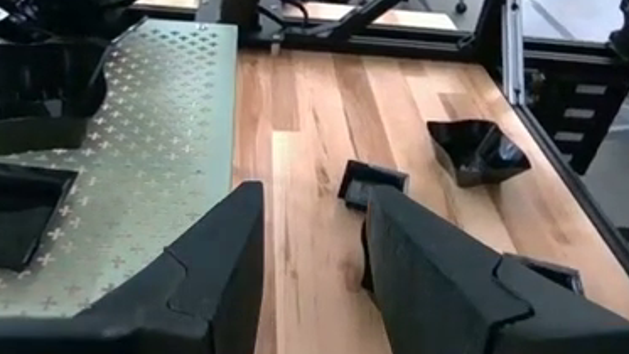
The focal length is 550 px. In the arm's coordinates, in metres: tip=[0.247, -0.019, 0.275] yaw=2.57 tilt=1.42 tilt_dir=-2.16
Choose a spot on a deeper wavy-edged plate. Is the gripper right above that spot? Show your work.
Deeper wavy-edged plate: pixel (19, 91)
Where the gripper would land: below the image
Error right in the image: about -0.163 m
Error up in the image: about 0.220 m
Image right, in the arm's axes = (cos(yaw), sin(yaw)) = (cos(2.57), sin(2.57)) = (-0.841, 0.541)
Image up, in the arm's axes = (-sin(yaw), cos(yaw)) = (-0.541, -0.841)
Move = error right * image right + error up * image up = -0.163 * (-0.841, 0.541) + 0.220 * (-0.541, -0.841) = (0.018, -0.273) m
New position = tip + move = (0.247, -0.019) + (0.018, -0.273) = (0.265, -0.292) m
Length of the move = sqrt(0.018^2 + (-0.273)^2) = 0.274 m
Lined up (within 0.02 m)? 0.274 >= 0.02, so no
